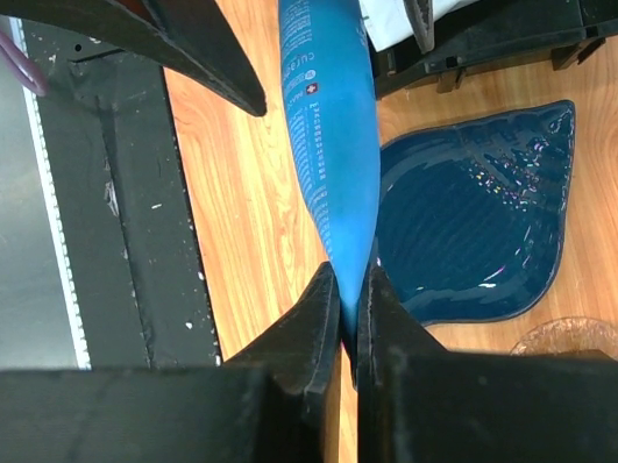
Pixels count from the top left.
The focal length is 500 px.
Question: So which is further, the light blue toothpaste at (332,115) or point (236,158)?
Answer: point (236,158)

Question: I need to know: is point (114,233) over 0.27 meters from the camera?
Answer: yes

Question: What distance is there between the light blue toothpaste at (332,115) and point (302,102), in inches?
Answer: approx. 0.4 inches

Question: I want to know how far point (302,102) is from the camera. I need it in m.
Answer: approx. 0.143 meters

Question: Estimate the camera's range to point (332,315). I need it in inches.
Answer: approx. 4.0 inches

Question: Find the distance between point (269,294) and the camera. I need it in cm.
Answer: approx. 42.7 centimeters

